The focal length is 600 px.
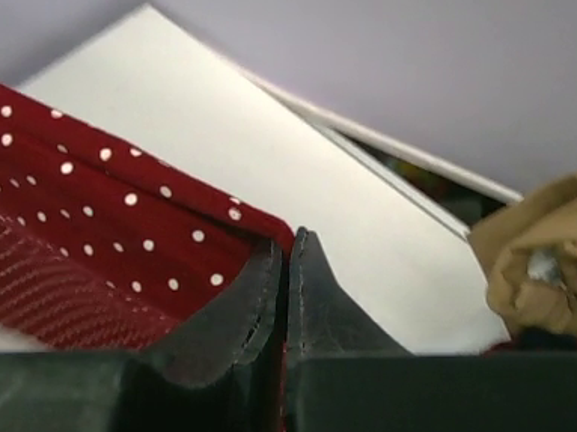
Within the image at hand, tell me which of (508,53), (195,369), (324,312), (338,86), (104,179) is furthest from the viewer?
(338,86)

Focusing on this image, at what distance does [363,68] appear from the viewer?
53.1cm

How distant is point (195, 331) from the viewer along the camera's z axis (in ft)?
0.29

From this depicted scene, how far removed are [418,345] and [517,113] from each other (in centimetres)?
19.4

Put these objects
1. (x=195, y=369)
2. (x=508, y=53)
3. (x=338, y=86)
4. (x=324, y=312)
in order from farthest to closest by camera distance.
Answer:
(x=338, y=86), (x=508, y=53), (x=324, y=312), (x=195, y=369)

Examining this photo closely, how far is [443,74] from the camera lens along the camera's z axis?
0.46 meters

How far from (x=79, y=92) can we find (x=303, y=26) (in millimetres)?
281

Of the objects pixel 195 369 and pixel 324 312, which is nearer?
pixel 195 369

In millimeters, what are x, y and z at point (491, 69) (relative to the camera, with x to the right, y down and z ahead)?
(148, -106, 423)

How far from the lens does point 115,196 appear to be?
6.11 inches

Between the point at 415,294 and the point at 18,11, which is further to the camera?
the point at 18,11

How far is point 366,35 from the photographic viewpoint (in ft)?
1.62

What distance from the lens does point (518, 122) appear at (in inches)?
17.41

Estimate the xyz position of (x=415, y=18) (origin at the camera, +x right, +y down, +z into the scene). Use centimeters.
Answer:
(9.5, -14.9, 43.9)

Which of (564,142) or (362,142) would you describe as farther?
(362,142)

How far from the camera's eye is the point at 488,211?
54.3 centimetres

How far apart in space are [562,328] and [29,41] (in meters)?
0.66

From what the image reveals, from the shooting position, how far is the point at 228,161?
0.60 m

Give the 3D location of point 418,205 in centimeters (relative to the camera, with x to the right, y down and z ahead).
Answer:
(11.9, -1.0, 54.7)

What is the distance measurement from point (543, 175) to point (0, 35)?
1.975 ft

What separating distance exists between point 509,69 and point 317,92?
24.5 cm

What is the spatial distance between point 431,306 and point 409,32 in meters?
0.22

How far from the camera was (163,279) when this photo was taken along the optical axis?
6.62 inches
